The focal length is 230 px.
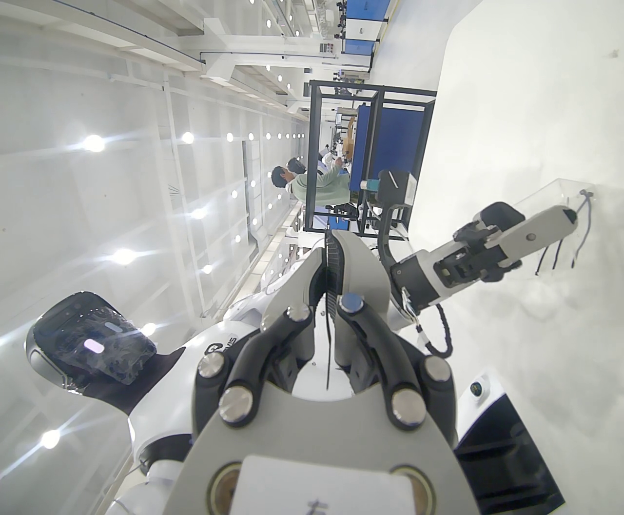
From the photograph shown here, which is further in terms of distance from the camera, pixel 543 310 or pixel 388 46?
pixel 388 46

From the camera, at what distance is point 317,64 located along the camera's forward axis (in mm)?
4888

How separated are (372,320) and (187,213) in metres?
4.93

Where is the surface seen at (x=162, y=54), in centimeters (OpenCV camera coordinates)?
(-227.3, -280.2, 312.0)

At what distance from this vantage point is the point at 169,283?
13.281 feet

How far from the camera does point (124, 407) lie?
0.43 m

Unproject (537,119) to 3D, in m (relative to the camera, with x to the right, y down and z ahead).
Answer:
(0.290, -0.171, 0.292)

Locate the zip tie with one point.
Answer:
(328, 362)

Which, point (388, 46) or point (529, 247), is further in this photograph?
point (388, 46)

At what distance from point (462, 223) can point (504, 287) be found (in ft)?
0.55

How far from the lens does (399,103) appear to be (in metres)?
1.50

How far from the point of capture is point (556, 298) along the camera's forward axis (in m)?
0.25

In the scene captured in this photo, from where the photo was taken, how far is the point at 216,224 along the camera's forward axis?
5.14 m

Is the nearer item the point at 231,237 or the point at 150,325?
the point at 150,325

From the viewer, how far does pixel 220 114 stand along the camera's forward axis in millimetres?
5005

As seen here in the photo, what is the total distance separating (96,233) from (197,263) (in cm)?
196.7

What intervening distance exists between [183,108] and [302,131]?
379.0cm

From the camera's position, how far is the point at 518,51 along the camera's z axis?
32.6 centimetres
